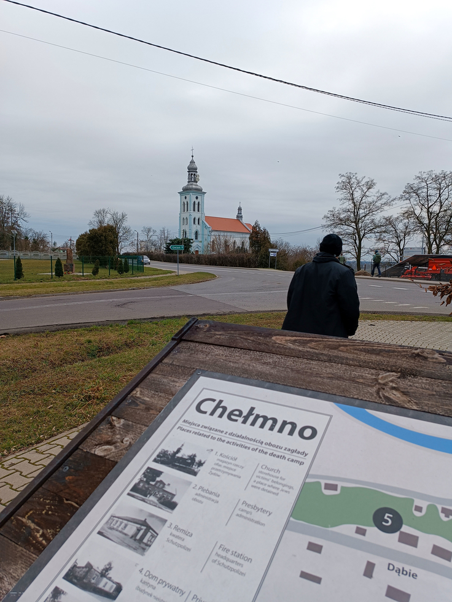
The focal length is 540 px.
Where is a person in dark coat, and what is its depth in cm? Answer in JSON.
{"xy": [323, 295], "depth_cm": 423.3}
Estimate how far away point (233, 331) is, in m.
2.94
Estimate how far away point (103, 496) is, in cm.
226.4
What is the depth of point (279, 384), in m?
2.53
